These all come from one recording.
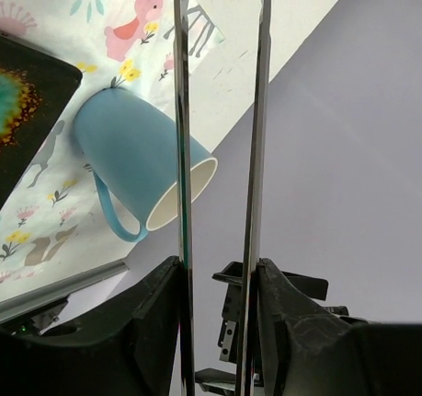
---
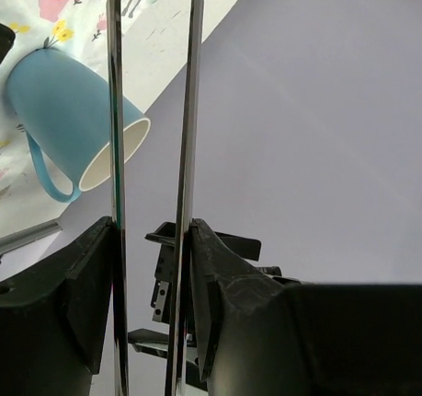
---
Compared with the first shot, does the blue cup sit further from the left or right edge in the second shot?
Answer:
right
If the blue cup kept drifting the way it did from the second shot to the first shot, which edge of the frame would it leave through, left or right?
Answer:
right
